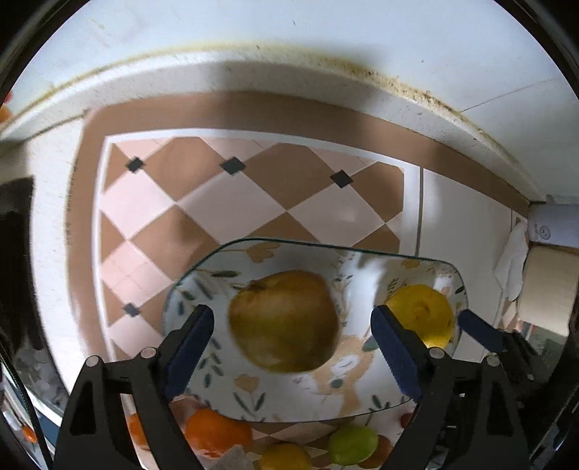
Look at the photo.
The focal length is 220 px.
[request] What's the length of the vector from the spot at pixel (155, 167) to the floral plate seen at (362, 408)?
[reply] about 282 mm
[request] Next, the distance between the spot at pixel (292, 82) and the brown pear seen at (284, 320).
[reply] about 159 mm
[request] Distance of the brown pear seen at (284, 320) from the lens?
[reply] about 102 mm
